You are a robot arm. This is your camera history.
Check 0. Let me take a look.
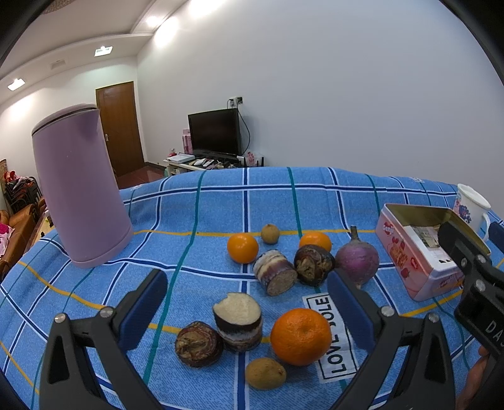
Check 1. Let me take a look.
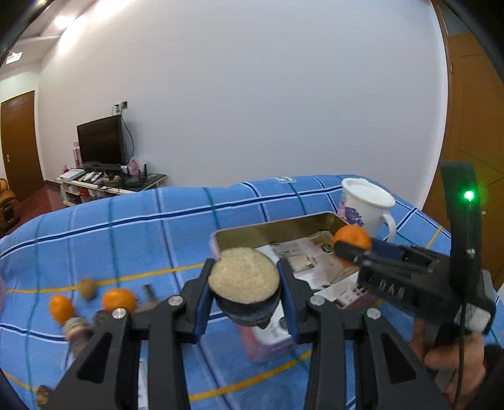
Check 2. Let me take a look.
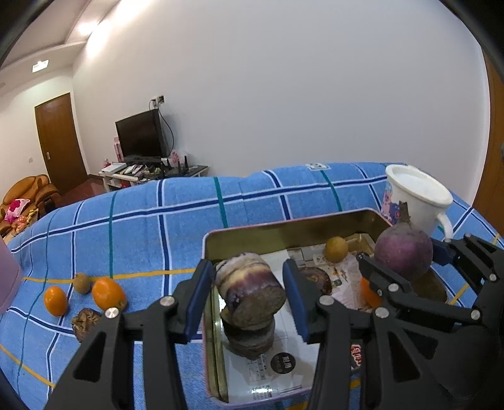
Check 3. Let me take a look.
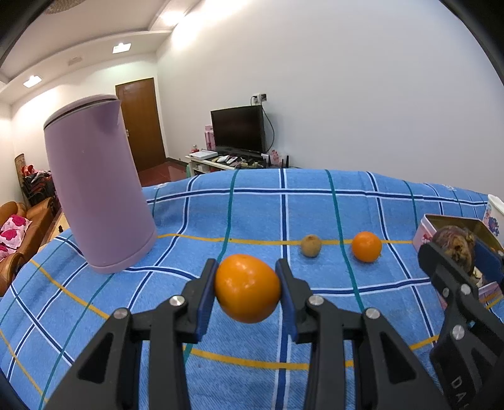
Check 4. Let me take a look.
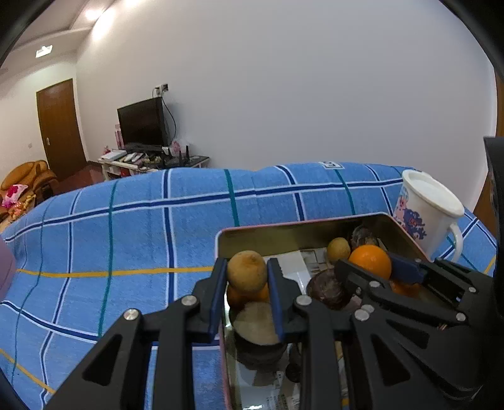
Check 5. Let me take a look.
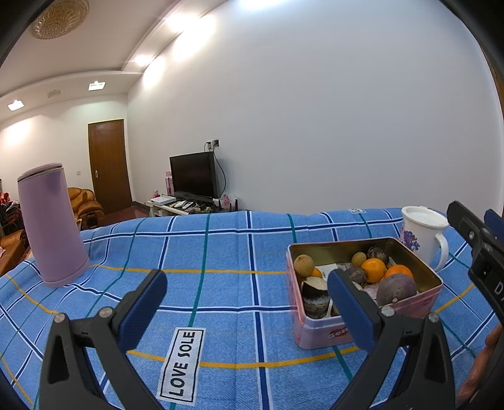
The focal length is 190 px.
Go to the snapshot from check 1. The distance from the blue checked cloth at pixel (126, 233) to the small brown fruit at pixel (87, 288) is 0.10 meters.
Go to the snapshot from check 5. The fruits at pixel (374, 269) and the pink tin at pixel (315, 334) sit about 0.14 meters from each other.
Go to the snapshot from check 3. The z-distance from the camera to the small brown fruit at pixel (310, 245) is 0.22 meters.
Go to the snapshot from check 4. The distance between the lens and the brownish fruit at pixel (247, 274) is 0.11 meters.
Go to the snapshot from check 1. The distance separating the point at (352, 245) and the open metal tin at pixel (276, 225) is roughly 0.12 meters.
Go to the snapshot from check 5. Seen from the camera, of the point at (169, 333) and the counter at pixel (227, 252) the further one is the counter at pixel (227, 252).
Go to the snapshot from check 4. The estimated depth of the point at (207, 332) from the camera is 0.07 meters.
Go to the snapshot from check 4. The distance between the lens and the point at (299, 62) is 0.81 meters.
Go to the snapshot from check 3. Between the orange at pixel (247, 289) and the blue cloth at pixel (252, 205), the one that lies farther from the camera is the blue cloth.
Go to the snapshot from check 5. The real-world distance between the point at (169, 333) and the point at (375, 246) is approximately 0.33 meters.
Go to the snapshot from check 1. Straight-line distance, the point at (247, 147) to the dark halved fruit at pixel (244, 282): 1.22 meters.
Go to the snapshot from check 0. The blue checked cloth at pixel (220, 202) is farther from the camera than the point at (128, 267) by 0.10 meters.
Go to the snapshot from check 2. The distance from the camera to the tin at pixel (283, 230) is 0.20 meters.
